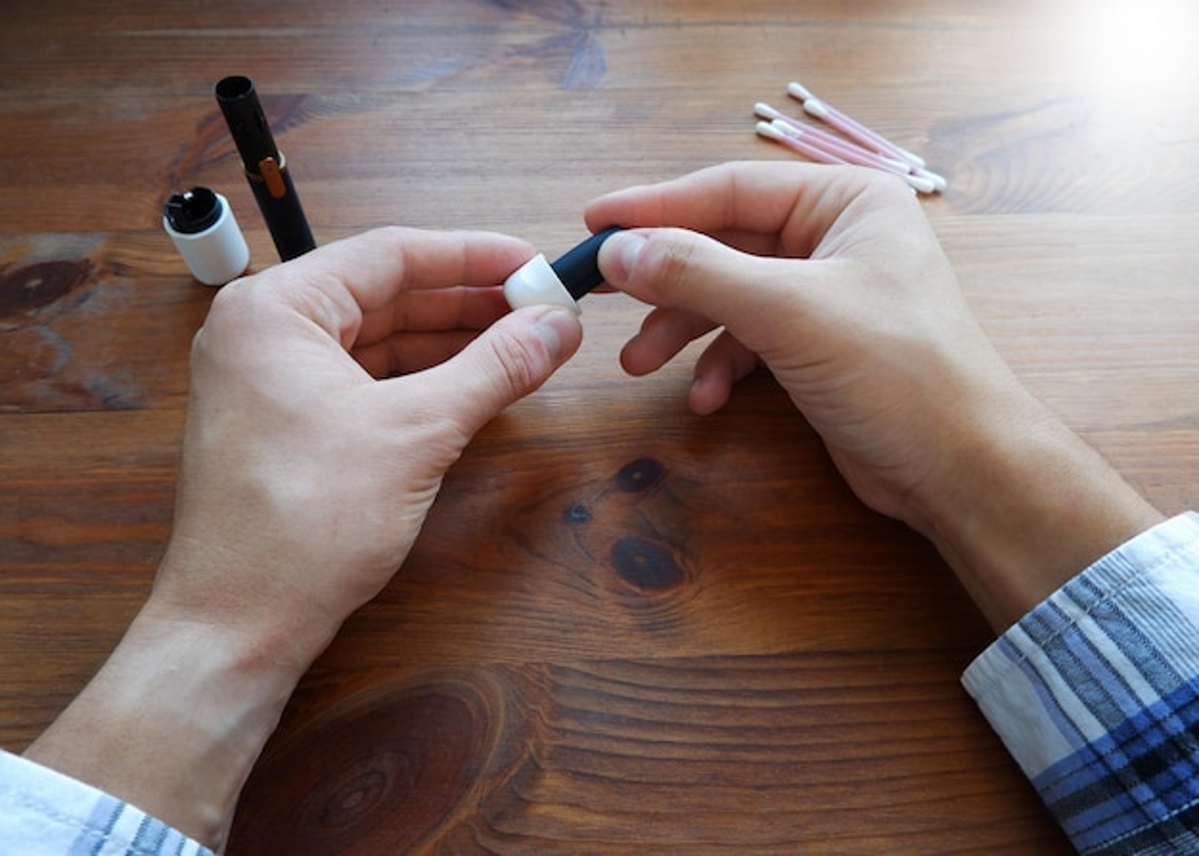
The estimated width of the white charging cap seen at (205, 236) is 0.021 metres.
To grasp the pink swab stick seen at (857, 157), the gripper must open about 0.005 metres.
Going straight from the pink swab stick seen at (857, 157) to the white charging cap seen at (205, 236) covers 0.224 metres.
